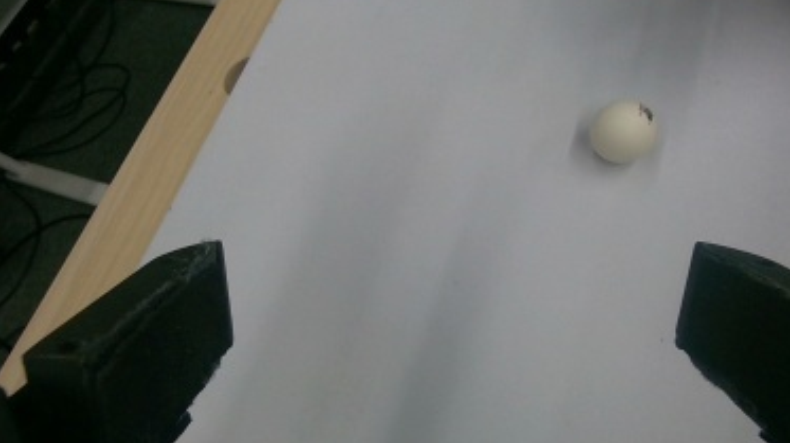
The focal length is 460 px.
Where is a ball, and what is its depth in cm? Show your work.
Location: (623, 132)
Opposite edges: (605, 107), (639, 158)
Apparent size = √((639 - 605)² + (158 - 107)²) = 61 px
Actual size ≈ 3.9 cm
Depth = focal length · actual size / apparent size = 460 · 3.9 / 61 = 29.4 cm
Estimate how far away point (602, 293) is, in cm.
28.8
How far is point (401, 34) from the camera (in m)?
0.401
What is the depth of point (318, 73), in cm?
40.5
